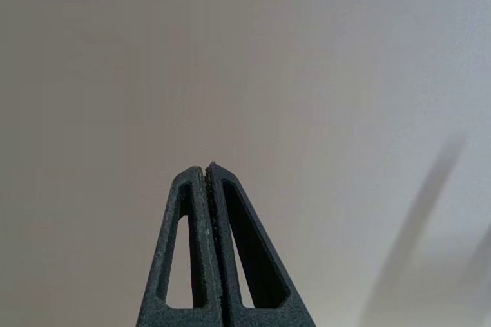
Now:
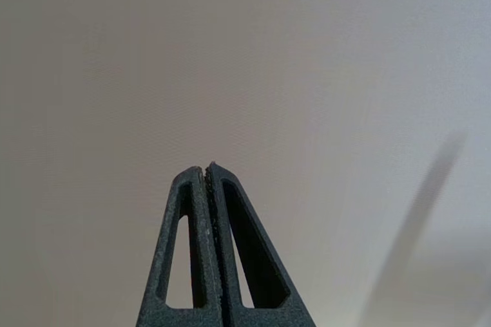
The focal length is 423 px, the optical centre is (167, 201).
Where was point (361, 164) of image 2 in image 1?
[362, 165]
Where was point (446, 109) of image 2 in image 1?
[448, 109]
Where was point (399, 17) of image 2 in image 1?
[400, 18]
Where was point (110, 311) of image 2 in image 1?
[110, 312]
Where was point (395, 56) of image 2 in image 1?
[397, 57]
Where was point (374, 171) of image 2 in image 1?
[375, 172]
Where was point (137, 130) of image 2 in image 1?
[137, 131]
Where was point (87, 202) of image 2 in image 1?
[87, 203]
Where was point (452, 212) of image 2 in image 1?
[453, 213]
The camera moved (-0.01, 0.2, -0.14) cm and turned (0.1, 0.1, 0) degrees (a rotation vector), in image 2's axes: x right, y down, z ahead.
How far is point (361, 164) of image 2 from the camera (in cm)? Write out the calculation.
In image 1: (362, 165)
Lens distortion: small
With the camera's turn undone = (362, 165) rotated by (-0.1, -0.1, 0) degrees = (361, 166)
Disparity in y = 166 − 164 = 2 px, too small to triangulate
Depth by eye ≈ 54.4 cm
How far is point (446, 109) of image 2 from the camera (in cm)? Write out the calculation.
In image 1: (448, 109)
Lens distortion: small
With the camera's turn undone = (448, 109) rotated by (-0.1, -0.1, 0) degrees = (447, 110)
Disparity in x = 447 − 446 = 1 px, too small to triangulate
Depth by eye ≈ 49.5 cm
